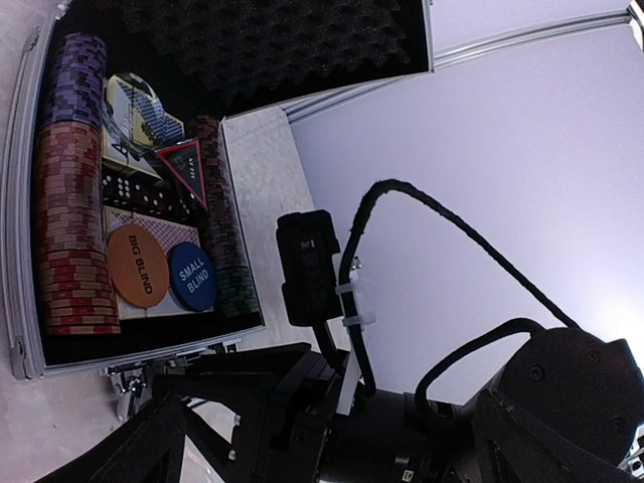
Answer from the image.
how far the surface at (622, 323) from the surface at (501, 183)
A) 42 mm
B) 196 mm
C) 90 mm
D) 427 mm
D) 427 mm
How far away from the viewer does the surface at (356, 360) sit?
A) 147 mm
B) 99 mm
A) 147 mm
The surface at (521, 361) and the surface at (544, 278): which is further from the camera?
A) the surface at (544, 278)
B) the surface at (521, 361)
A) the surface at (544, 278)
Tell me the distance from the viewpoint to the surface at (154, 53).
A) 222 mm
B) 468 mm
A) 222 mm
Checking: how far is the surface at (544, 278) from the surface at (521, 361)?
A) 107 mm
B) 196 mm
C) 359 mm
D) 658 mm
D) 658 mm
